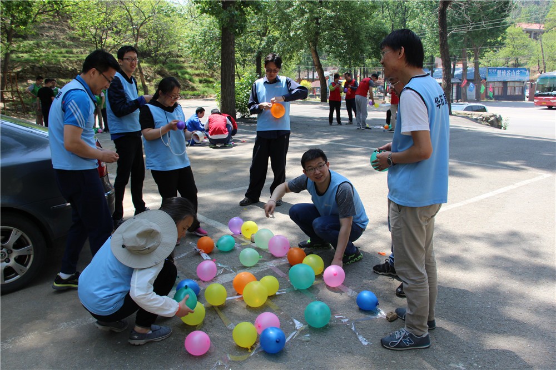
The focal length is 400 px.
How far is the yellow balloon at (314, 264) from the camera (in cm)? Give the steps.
Edge pixels: (306, 256), (322, 272)
Physical size: about 21.2 cm
Size in pixels = sqrt((322 - 306)^2 + (272 - 256)^2) = 23 px
Depth = focal length * physical size / size in pixels = 400 * 21.2 / 23 = 368.7 cm
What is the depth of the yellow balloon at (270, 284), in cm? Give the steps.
Edge pixels: (264, 276), (275, 294)
Physical size: about 17.6 cm
Size in pixels = sqrt((275 - 264)^2 + (294 - 276)^2) = 21 px
Depth = focal length * physical size / size in pixels = 400 * 17.6 / 21 = 335.2 cm
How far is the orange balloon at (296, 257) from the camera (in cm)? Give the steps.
Edge pixels: (286, 255), (306, 255)
Physical size: about 18.5 cm
Size in pixels = 306 - 286 = 20 px
Depth = focal length * physical size / size in pixels = 400 * 18.5 / 20 = 370.0 cm
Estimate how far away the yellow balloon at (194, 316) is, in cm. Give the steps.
Edge pixels: (184, 323), (203, 304)
Physical size: about 19.4 cm
Size in pixels = sqrt((203 - 184)^2 + (323 - 304)^2) = 27 px
Depth = focal length * physical size / size in pixels = 400 * 19.4 / 27 = 287.4 cm
